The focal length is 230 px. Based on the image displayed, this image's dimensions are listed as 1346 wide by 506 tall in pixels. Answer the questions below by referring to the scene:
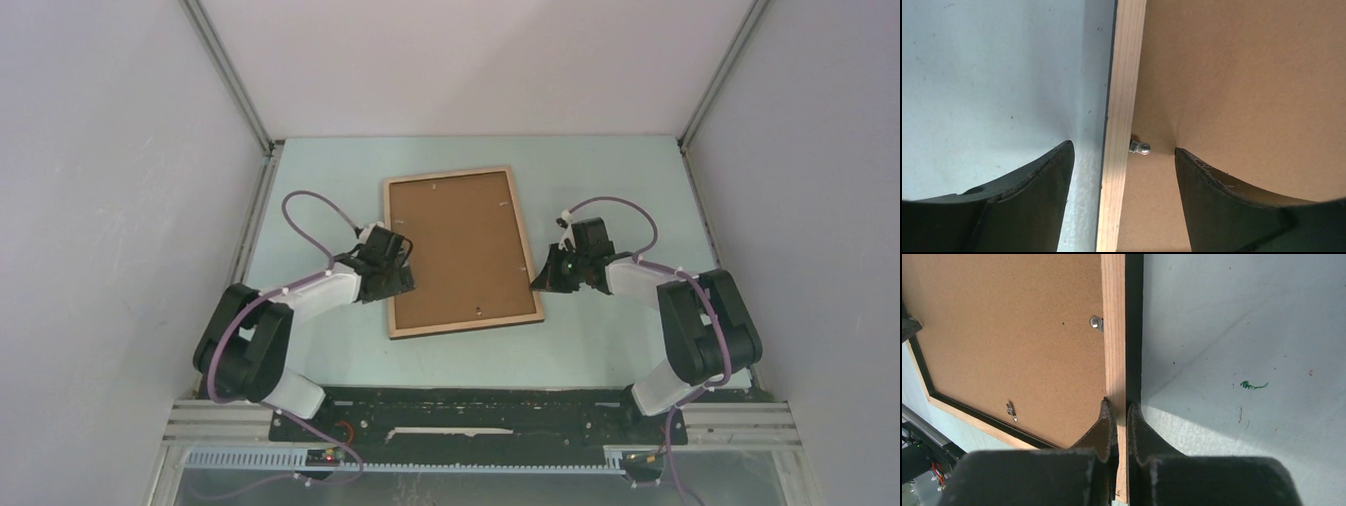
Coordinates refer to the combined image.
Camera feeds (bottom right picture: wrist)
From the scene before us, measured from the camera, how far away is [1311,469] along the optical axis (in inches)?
4.54

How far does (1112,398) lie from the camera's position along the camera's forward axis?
5.66 inches

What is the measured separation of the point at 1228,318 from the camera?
4.41 inches

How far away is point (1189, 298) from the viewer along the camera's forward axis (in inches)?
4.66

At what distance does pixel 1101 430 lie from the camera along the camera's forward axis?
3.74 inches

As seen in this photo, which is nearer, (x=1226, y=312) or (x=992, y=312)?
(x=1226, y=312)

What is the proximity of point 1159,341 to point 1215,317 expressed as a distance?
0.112ft

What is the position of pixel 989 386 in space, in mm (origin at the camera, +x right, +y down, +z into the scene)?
(-152, 7, 251)

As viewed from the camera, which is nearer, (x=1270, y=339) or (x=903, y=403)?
(x=1270, y=339)

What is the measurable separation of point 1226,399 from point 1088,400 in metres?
0.10

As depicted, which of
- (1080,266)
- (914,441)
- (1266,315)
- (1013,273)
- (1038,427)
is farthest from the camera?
(914,441)

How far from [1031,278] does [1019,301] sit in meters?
0.03

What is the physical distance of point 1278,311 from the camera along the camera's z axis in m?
0.10

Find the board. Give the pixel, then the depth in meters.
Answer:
[1007, 322], 0.198 meters

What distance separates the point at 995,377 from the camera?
0.783ft

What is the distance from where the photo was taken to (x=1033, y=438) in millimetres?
240

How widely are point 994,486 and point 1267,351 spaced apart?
0.12 m

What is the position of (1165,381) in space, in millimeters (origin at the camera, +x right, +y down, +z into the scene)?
(25, 1, 142)
